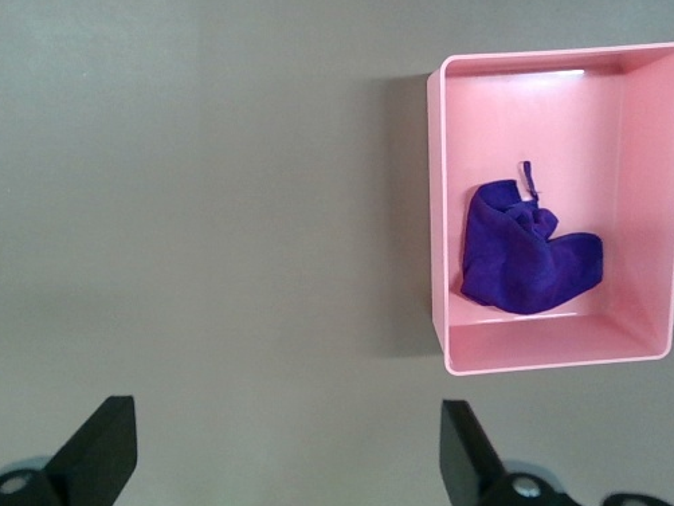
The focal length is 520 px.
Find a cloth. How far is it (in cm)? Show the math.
Position in the image: (520, 259)
Endpoints: (470, 202), (564, 301)
Size in the image = √((564 − 470)² + (301 − 202)²) = 137 px
Physical size ≈ 16.2 cm
Depth = focal length × physical size ÷ size in the image = 520 × 16.2 ÷ 137 = 61.5 cm
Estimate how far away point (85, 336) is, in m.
0.622
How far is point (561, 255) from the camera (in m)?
0.594
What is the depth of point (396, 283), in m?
0.620
